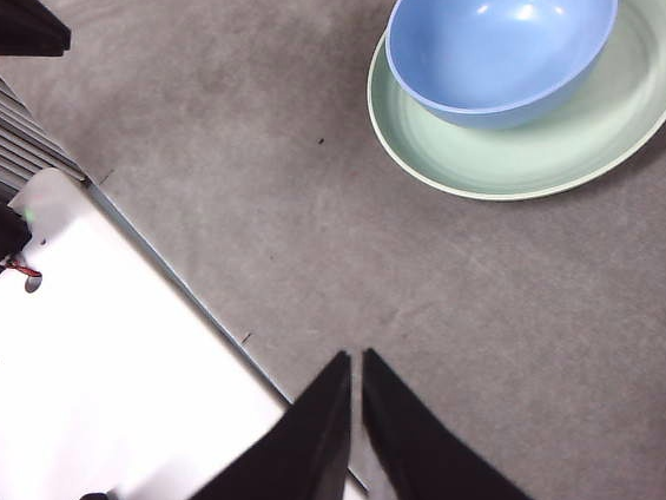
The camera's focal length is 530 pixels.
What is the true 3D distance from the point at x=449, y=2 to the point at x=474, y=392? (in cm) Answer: 26.2 centimeters
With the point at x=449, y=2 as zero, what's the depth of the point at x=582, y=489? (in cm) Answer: -10.1 centimeters
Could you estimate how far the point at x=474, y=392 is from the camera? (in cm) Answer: 30.2 centimeters
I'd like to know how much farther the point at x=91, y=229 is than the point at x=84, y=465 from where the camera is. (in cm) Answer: 7.6 centimeters
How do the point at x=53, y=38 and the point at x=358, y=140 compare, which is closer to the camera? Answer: the point at x=53, y=38
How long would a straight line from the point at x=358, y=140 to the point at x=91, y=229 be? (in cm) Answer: 24.2 centimeters
